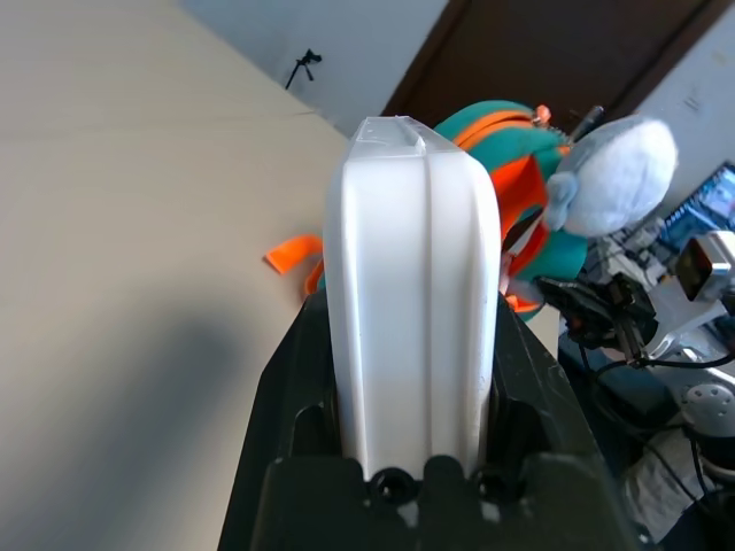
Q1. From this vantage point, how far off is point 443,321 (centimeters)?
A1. 8.1 centimeters.

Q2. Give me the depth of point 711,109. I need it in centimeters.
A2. That's 193.0 centimeters.

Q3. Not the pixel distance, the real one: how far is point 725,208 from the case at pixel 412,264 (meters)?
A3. Looks like 2.316 meters.

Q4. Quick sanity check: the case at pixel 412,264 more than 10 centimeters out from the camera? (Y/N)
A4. N

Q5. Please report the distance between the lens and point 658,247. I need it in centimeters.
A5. Roughly 195.5 centimeters from the viewpoint.

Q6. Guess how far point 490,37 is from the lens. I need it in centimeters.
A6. Roughly 212.9 centimeters from the viewpoint.

